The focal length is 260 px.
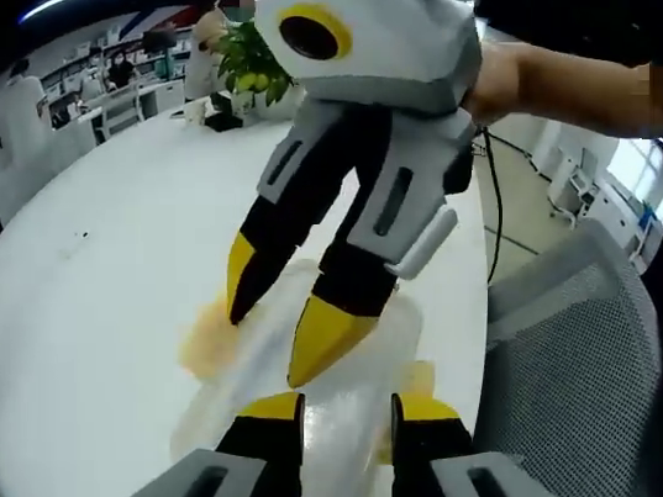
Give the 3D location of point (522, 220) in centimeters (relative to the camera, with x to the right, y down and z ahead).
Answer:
(193.6, -34.2, 213.8)

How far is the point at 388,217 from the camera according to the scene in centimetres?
9.2

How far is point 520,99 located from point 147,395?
343mm

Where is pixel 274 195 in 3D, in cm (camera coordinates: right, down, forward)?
(-2.8, -2.6, 12.4)

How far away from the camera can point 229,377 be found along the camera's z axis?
0.186 metres

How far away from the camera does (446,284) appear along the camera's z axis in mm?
288

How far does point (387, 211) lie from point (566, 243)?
23.9cm

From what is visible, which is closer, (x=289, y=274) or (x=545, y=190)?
(x=289, y=274)

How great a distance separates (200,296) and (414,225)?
234 millimetres

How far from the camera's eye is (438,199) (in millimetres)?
81

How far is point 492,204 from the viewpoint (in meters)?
2.186

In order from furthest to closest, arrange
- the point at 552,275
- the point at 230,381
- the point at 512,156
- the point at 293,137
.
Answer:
the point at 512,156 > the point at 552,275 > the point at 230,381 > the point at 293,137

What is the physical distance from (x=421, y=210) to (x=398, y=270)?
22 mm

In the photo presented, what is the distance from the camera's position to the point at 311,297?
0.098 metres

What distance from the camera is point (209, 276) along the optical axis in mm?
262

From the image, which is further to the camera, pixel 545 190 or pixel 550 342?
pixel 545 190

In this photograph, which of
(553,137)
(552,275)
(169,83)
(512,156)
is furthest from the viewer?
(512,156)

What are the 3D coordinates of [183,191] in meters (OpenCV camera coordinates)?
(-0.248, -0.099, 0.380)

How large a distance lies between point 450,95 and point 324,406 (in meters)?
0.213

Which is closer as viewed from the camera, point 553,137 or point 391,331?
point 391,331

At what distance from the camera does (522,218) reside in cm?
215.0

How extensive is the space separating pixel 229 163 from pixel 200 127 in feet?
1.045

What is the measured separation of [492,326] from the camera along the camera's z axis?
281mm
